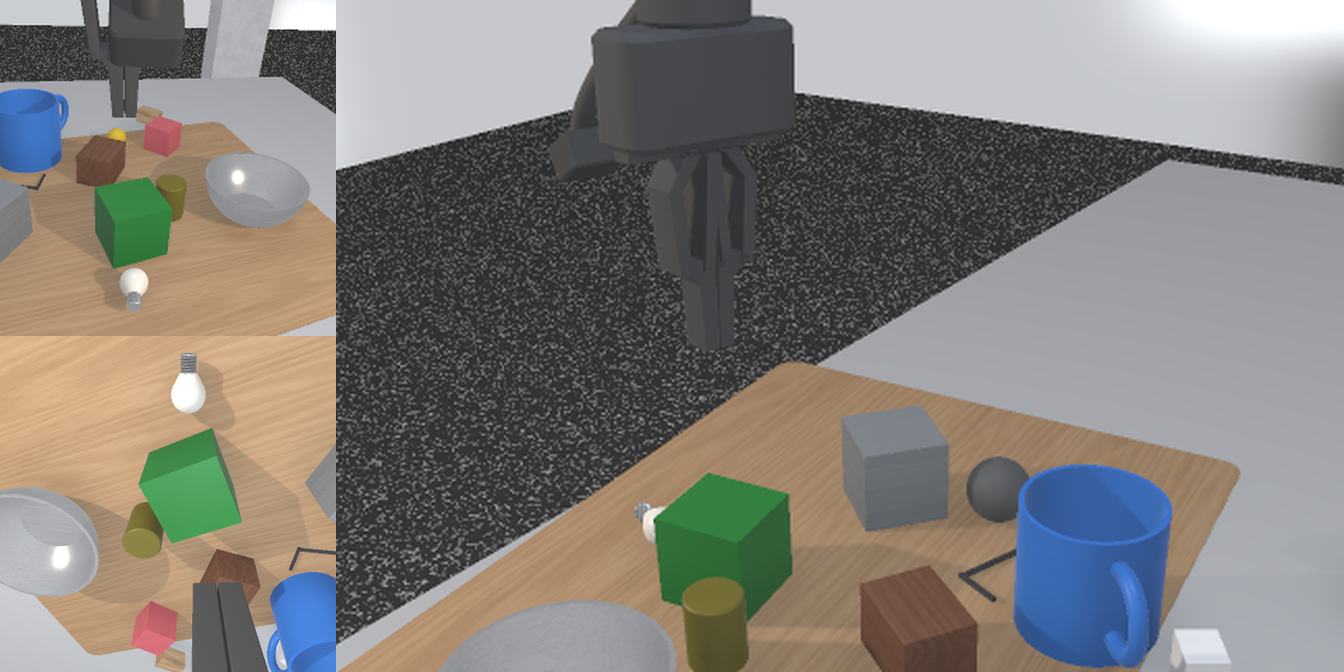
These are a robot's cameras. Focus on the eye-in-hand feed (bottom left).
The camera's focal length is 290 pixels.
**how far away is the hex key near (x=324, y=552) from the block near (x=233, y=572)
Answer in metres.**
0.099 metres

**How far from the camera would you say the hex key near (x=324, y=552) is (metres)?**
0.292 metres

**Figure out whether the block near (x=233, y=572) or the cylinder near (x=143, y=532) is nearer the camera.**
the cylinder

